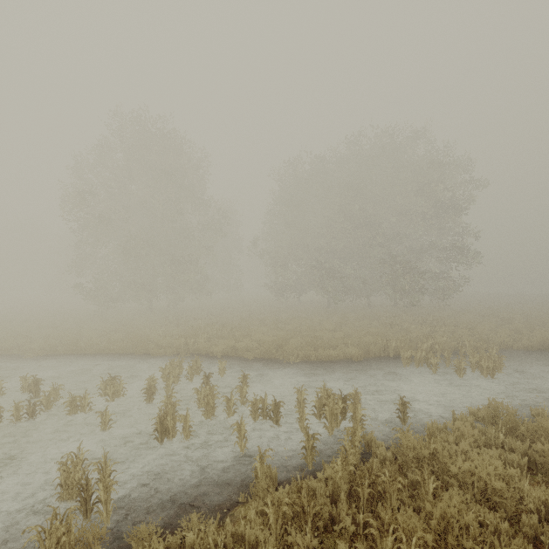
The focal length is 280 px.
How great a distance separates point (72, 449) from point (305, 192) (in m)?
26.6

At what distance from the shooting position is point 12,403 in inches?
362

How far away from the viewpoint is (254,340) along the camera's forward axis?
15075 mm

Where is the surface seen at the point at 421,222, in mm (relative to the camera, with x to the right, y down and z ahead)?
(12806, -4567, 24312)

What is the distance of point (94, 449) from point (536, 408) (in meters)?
11.1

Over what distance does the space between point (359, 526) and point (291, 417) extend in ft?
12.4

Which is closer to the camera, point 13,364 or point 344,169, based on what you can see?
point 13,364

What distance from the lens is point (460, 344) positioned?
14065 mm

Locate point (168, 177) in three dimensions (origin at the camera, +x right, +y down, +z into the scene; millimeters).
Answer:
(-8436, -7690, 22254)

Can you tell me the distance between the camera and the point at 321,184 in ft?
98.8

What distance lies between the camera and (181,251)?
89.2ft

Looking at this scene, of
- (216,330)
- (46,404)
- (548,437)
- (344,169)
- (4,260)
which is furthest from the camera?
(4,260)

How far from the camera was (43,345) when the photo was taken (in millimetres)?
14799

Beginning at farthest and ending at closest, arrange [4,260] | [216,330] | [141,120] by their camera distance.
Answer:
[4,260]
[141,120]
[216,330]

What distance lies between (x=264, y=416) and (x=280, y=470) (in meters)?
2.00

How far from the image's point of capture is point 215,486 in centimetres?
511

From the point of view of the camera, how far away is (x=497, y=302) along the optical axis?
104 feet

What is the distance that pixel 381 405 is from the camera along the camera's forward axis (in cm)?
832

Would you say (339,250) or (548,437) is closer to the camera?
(548,437)

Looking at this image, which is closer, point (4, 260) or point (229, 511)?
point (229, 511)
